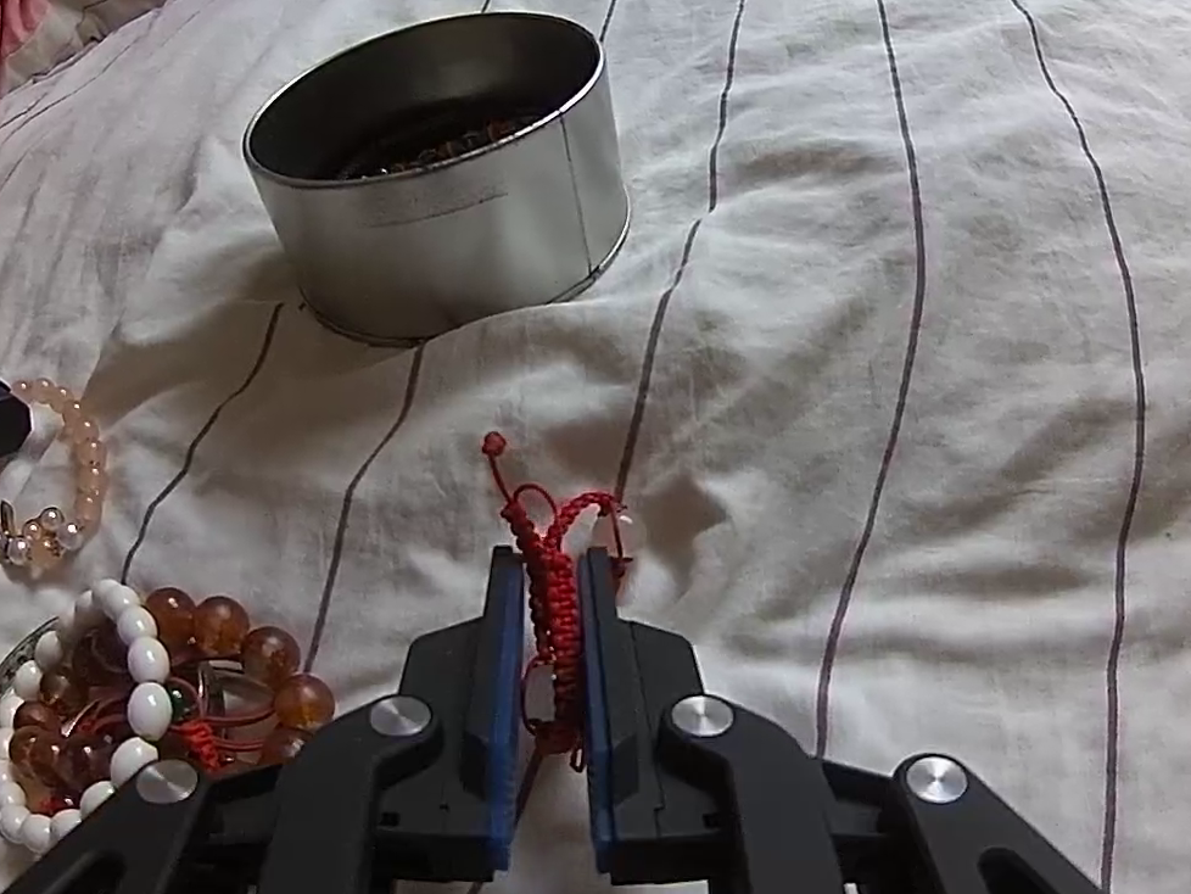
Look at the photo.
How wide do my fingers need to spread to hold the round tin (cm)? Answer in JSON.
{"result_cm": 9}
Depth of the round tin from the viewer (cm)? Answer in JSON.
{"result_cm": 15}
